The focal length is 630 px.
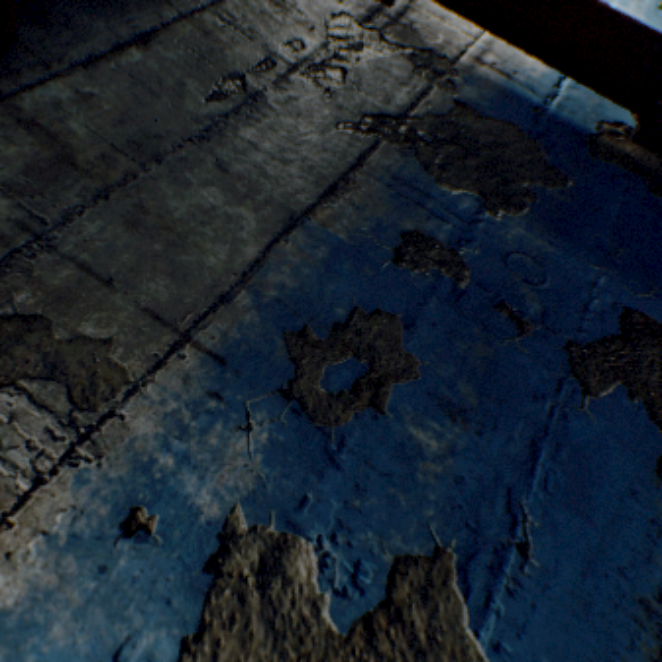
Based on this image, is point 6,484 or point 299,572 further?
point 299,572

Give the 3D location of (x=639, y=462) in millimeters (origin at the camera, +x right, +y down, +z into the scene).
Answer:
(601, 269, 1388)

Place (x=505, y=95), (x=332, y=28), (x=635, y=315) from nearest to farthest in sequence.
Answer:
(x=635, y=315)
(x=332, y=28)
(x=505, y=95)

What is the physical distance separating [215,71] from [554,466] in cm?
129

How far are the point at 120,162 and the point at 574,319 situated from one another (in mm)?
1115

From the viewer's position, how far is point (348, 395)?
1.19 m

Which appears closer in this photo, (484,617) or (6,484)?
(6,484)

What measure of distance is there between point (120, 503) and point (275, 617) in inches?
10.9

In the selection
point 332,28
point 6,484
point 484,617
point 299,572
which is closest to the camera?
point 6,484

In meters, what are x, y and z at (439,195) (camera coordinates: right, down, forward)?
(0.26, -0.35, 1.74)

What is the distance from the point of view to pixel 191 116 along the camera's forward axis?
5.09ft

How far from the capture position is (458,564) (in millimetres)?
1060

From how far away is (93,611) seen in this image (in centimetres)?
78

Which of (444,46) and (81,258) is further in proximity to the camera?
(444,46)

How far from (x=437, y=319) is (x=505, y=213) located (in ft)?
1.74

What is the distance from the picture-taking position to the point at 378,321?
53.1 inches

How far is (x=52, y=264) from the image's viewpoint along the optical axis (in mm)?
1099

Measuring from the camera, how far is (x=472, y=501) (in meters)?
1.15

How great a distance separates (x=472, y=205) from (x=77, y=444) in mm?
1247

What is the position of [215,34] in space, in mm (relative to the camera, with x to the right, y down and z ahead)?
(-348, -856, 1827)

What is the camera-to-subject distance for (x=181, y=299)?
1172 millimetres

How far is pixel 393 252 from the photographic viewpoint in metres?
1.52

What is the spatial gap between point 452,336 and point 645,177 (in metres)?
1.23
